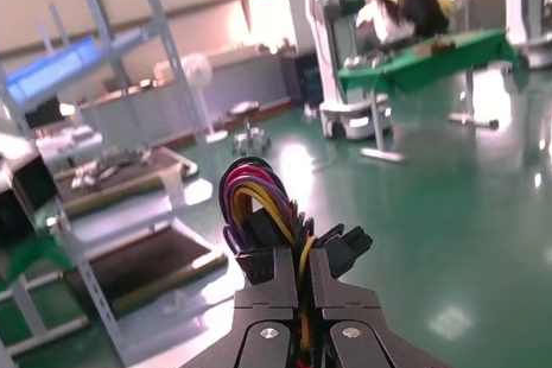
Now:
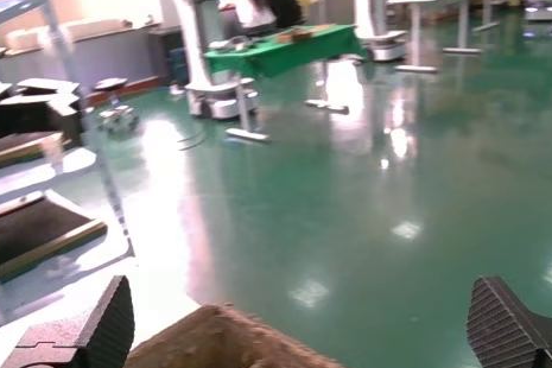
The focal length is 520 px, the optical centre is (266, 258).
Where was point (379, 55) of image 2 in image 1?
[534, 60]
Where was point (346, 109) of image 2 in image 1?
[494, 123]
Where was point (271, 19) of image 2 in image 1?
[410, 31]
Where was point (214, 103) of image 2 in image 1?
[347, 123]
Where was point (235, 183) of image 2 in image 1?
[367, 207]
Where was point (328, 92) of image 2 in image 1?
[474, 105]
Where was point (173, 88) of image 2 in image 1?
[307, 109]
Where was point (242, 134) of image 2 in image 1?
[376, 155]
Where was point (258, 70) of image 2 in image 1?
[393, 86]
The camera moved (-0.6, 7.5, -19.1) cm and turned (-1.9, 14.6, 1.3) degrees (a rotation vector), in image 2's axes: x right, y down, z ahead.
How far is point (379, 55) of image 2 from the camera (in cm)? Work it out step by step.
Match in image 1: (534, 60)
Lens distortion: small
With the camera's turn undone = (534, 60) rotated by (1.9, -14.6, -1.3) degrees = (381, 54)
Shift in x = 381 - 379 = 2 px, too small to triangulate
Depth ~ 668.3 cm
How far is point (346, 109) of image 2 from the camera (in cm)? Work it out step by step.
Match in image 1: (494, 123)
Lens distortion: small
With the camera's turn undone = (494, 123) rotated by (1.9, -14.6, -1.3) degrees = (347, 111)
Shift in y = 111 - 109 = 2 px, too small to triangulate
Depth ~ 465.9 cm
